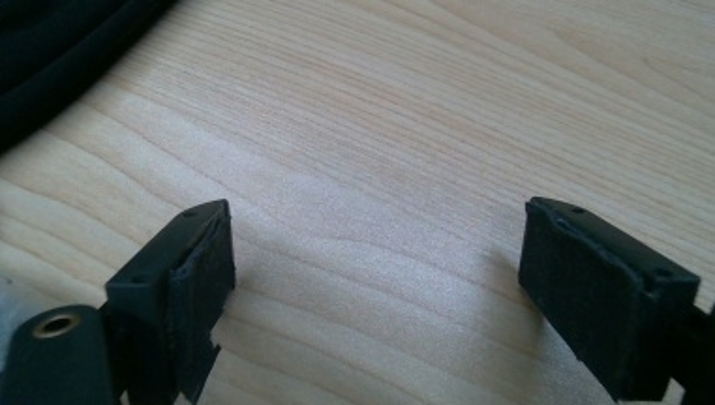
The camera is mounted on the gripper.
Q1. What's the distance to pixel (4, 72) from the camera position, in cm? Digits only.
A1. 11.8

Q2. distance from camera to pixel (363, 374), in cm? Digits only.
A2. 9.5

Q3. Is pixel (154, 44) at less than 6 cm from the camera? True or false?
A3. false

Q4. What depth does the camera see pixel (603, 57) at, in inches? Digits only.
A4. 5.8

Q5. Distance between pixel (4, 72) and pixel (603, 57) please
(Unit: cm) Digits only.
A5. 19.7

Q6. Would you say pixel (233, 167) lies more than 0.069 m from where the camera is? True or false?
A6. true

